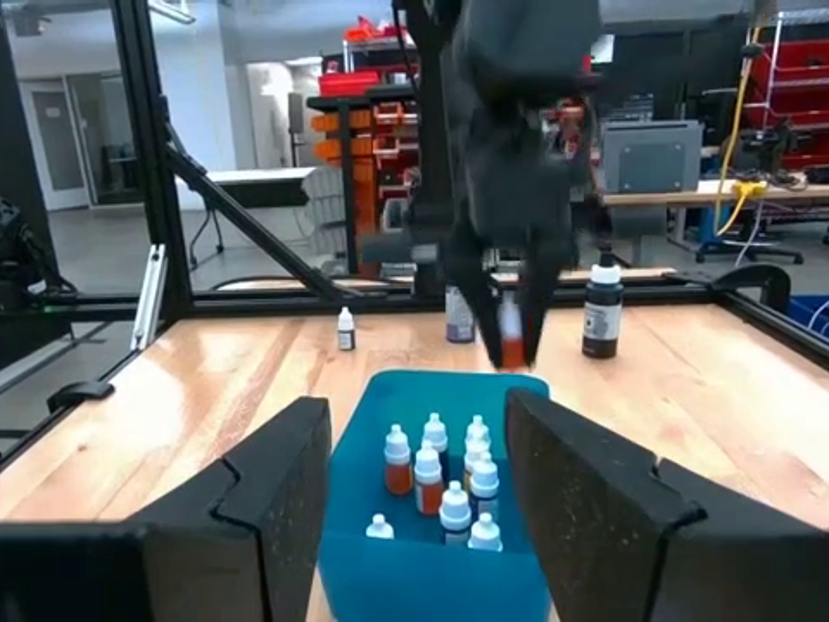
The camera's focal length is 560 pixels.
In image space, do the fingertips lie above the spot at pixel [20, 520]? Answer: Yes.
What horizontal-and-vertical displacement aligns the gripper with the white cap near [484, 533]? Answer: It needs 0.056 metres to the right and 0.178 metres down.
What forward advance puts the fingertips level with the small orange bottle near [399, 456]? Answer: Around 0.235 metres forward.
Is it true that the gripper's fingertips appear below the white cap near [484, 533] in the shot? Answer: No.
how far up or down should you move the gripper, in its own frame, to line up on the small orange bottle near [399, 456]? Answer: It's 0.176 metres down.
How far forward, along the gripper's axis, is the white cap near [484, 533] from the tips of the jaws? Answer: 0.164 metres ahead.
